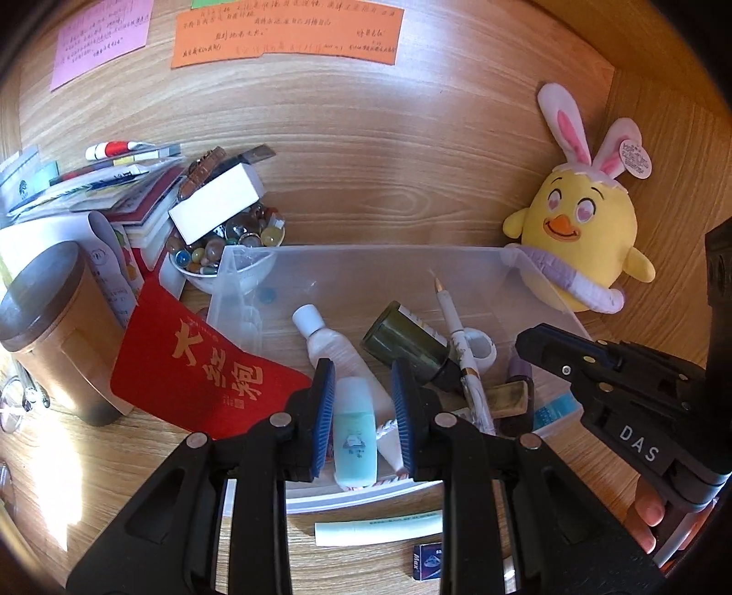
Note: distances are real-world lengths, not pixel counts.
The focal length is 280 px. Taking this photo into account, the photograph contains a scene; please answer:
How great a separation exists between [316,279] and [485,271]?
15.2 cm

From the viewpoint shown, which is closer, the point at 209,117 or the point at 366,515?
the point at 366,515

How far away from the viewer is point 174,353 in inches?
3.54

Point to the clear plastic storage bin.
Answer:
[366, 270]

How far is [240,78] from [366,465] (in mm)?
307

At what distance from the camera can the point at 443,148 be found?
26.4cm

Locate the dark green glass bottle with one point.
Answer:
(406, 341)

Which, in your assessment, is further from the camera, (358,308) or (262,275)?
(358,308)

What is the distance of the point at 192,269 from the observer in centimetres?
19.4

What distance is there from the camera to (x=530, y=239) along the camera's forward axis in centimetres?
28.5

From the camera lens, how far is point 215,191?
18.0cm

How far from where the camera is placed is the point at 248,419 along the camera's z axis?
111 mm

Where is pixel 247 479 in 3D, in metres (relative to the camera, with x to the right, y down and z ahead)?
(-0.028, 0.044, 0.052)

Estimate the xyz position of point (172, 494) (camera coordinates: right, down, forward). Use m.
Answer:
(-0.049, 0.051, 0.045)

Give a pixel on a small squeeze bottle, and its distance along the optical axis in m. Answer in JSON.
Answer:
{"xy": [354, 434], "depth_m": 0.143}

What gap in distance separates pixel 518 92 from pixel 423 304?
10.51 inches

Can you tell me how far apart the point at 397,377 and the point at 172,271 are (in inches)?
8.58

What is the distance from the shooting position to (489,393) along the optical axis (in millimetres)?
185

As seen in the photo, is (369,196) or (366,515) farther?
(369,196)

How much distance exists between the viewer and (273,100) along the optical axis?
0.199 m
